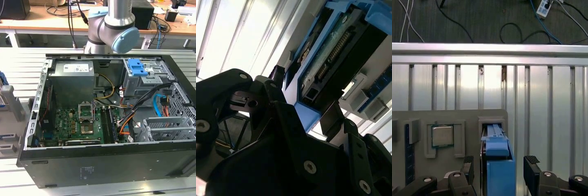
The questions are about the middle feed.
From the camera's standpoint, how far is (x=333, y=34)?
0.114 meters

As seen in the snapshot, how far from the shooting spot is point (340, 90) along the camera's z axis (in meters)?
0.111

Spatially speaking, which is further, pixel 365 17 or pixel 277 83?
pixel 277 83

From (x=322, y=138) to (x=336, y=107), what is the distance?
23.6 cm

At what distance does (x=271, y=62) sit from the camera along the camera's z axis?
0.267 m

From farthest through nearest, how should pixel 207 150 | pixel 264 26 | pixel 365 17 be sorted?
pixel 264 26 > pixel 365 17 > pixel 207 150

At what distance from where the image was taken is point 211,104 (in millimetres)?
72

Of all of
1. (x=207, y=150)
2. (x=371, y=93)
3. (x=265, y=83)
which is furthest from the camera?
(x=371, y=93)

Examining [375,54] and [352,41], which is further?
[375,54]

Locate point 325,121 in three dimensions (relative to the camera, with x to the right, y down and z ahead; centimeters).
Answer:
(2.6, 2.0, 13.6)

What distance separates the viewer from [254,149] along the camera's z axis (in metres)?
0.069

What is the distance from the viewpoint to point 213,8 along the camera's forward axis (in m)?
0.226

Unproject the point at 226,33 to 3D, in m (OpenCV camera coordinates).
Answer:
(-0.103, -0.099, 0.244)

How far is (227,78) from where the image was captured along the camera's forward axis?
9.2 cm

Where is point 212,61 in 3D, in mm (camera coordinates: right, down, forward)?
(-136, -62, 268)

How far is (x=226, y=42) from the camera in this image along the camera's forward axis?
25.1 cm

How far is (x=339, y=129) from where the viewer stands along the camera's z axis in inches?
4.72

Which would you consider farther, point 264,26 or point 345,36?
point 264,26

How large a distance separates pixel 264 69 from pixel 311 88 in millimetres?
177

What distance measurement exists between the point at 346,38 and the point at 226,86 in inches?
3.00

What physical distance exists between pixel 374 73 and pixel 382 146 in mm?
185

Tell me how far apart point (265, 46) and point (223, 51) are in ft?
0.226

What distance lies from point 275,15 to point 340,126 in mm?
187
